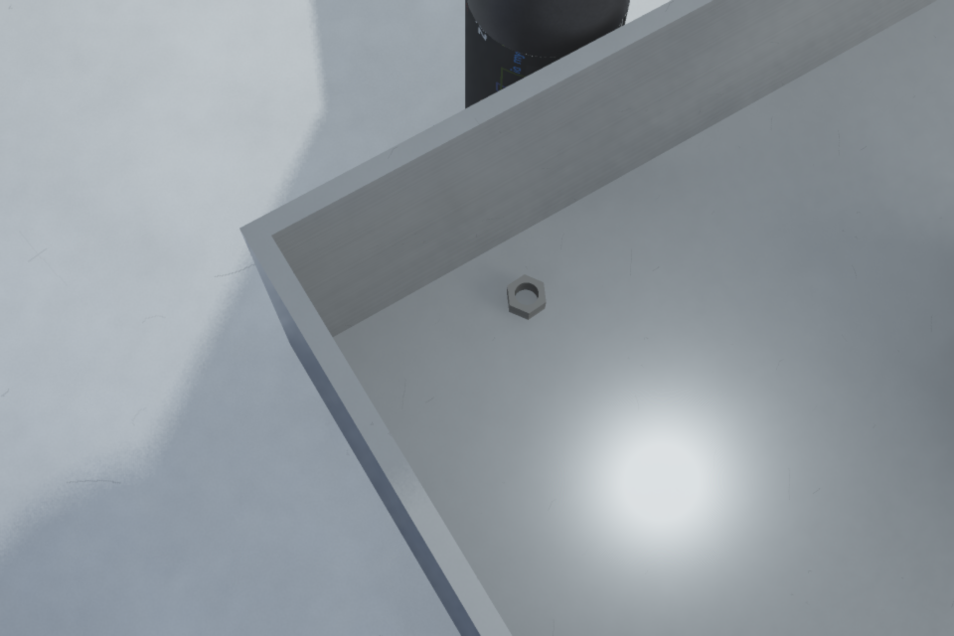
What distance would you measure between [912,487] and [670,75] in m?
0.200

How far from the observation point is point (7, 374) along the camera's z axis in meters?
0.494

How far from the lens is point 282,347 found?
50.0 centimetres

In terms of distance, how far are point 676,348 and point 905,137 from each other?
0.156 m

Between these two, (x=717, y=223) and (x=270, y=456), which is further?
(x=717, y=223)

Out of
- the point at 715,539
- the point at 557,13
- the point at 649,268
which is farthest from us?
the point at 649,268

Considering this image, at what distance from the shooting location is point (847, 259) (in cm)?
51.4

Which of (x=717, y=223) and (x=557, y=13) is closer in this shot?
(x=557, y=13)

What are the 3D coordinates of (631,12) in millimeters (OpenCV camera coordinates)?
(76, -151, 563)

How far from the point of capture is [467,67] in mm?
475

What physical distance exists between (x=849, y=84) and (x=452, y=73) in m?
0.190

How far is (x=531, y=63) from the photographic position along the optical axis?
1.415 ft

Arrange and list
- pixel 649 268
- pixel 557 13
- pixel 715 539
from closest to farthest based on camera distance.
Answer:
pixel 557 13
pixel 715 539
pixel 649 268

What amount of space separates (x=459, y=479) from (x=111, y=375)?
0.158 meters

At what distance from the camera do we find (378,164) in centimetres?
39.7

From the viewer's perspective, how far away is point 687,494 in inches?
18.72

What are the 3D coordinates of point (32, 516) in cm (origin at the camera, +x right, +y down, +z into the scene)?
(-18.5, 8.2, 47.3)

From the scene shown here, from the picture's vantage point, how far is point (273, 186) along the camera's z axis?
52.7cm

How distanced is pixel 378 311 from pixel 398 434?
57mm

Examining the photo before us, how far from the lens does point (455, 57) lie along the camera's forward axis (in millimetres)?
553

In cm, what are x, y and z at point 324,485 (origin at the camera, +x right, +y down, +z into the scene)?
(-6.4, 7.0, 47.8)

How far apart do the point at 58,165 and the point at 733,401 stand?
326 millimetres

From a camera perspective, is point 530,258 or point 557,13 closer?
point 557,13
